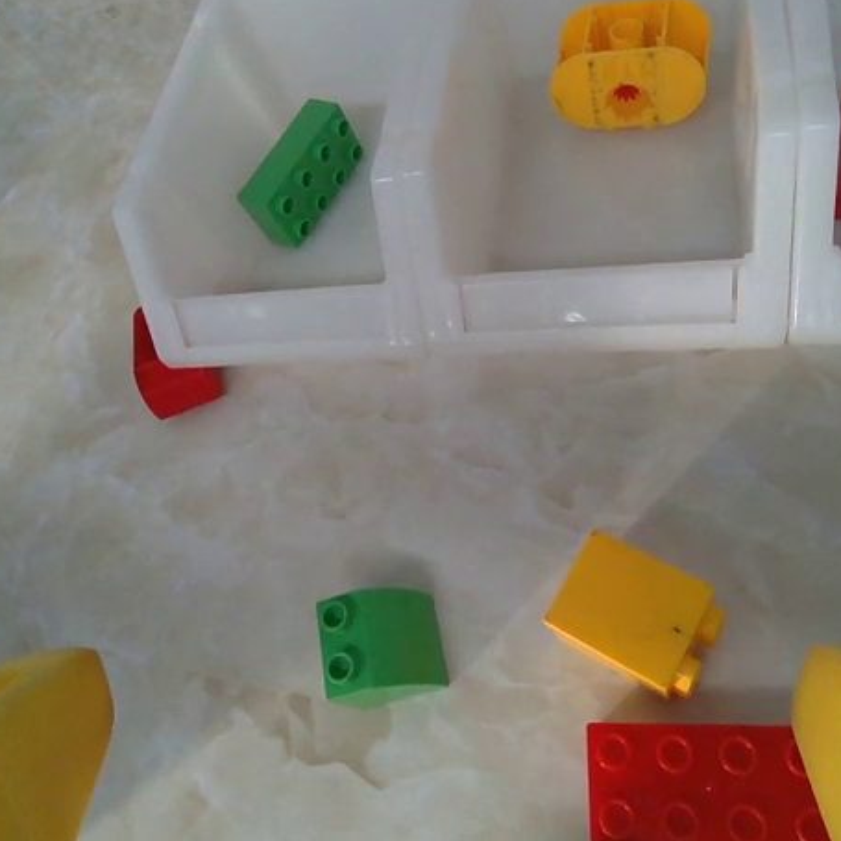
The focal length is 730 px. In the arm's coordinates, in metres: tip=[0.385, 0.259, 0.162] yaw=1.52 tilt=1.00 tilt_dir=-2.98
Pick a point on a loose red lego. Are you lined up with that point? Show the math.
Loose red lego: at (699, 792)
Going straight down, the gripper lands at: (595, 757)
Gap right in the image ≈ 0.025 m
Gap up in the image ≈ -0.009 m
Image right, in the arm's axes = (cos(yaw), sin(yaw)) = (cos(1.52), sin(1.52)) = (0.051, 0.999)
Image up, in the arm's axes = (-sin(yaw), cos(yaw)) = (-0.999, 0.051)
Move = gap right · image right + gap up · image up = 0.025 · (0.051, 0.999) + (-0.009) · (-0.999, 0.051) = (0.010, 0.025) m
New position = tip + move = (0.385, 0.259) + (0.010, 0.025) = (0.395, 0.284) m
Length of the move = √(0.010² + 0.025²) = 0.027 m
Lined up (within 0.02 m)? 0.027 ≥ 0.02, so no
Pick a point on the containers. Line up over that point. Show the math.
Containers: at (581, 304)
Going straight down, the gripper lands at: (595, 757)
Gap right in the image ≈ 0.012 m
Gap up in the image ≈ 0.137 m
Image right, in the arm's axes = (cos(yaw), sin(yaw)) = (cos(1.52), sin(1.52)) = (0.051, 0.999)
Image up, in the arm's axes = (-sin(yaw), cos(yaw)) = (-0.999, 0.051)
Move = gap right · image right + gap up · image up = 0.012 · (0.051, 0.999) + 0.137 · (-0.999, 0.051) = (-0.136, 0.019) m
New position = tip + move = (0.385, 0.259) + (-0.136, 0.019) = (0.249, 0.278) m
Length of the move = √((-0.136)² + 0.019²) = 0.137 m
Lined up to begin with (within 0.02 m)? 0.137 ≥ 0.02, so no
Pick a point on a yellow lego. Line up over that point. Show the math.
Yellow lego: at (634, 609)
Going straight down, the gripper lands at: (595, 757)
Gap right in the image ≈ 0.016 m
Gap up in the image ≈ 0.038 m
Image right, in the arm's axes = (cos(yaw), sin(yaw)) = (cos(1.52), sin(1.52)) = (0.051, 0.999)
Image up, in the arm's axes = (-sin(yaw), cos(yaw)) = (-0.999, 0.051)
Move = gap right · image right + gap up · image up = 0.016 · (0.051, 0.999) + 0.038 · (-0.999, 0.051) = (-0.037, 0.018) m
New position = tip + move = (0.385, 0.259) + (-0.037, 0.018) = (0.348, 0.277) m
Length of the move = √((-0.037)² + 0.018²) = 0.041 m
Lined up to begin with (within 0.02 m)? 0.041 ≥ 0.02, so no
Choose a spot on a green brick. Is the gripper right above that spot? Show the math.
Green brick: at (302, 170)
Going straight down, the gripper lands at: (595, 757)
Gap right in the image ≈ -0.105 m
Gap up in the image ≈ 0.243 m
Image right, in the arm's axes = (cos(yaw), sin(yaw)) = (cos(1.52), sin(1.52)) = (0.051, 0.999)
Image up, in the arm's axes = (-sin(yaw), cos(yaw)) = (-0.999, 0.051)
Move = gap right · image right + gap up · image up = -0.105 · (0.051, 0.999) + 0.243 · (-0.999, 0.051) = (-0.248, -0.093) m
New position = tip + move = (0.385, 0.259) + (-0.248, -0.093) = (0.137, 0.166) m
Length of the move = √((-0.248)² + (-0.093)²) = 0.265 m
Lined up (within 0.02 m)? 0.265 ≥ 0.02, so no
